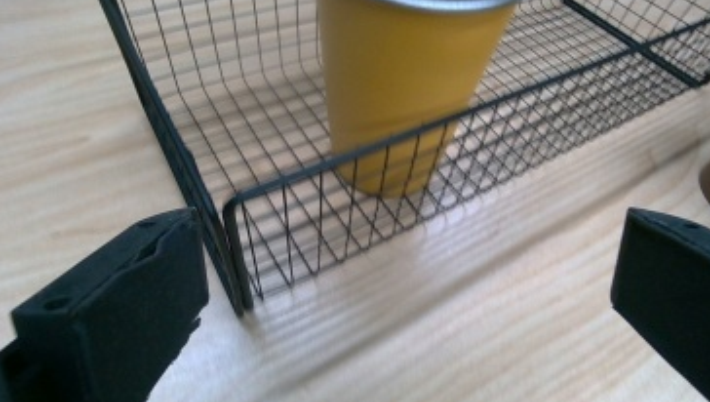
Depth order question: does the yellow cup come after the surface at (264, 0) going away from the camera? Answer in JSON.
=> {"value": false}
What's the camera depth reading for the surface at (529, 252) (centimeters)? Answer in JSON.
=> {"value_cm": 21.2}
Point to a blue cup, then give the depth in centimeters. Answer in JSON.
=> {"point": null, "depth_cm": null}
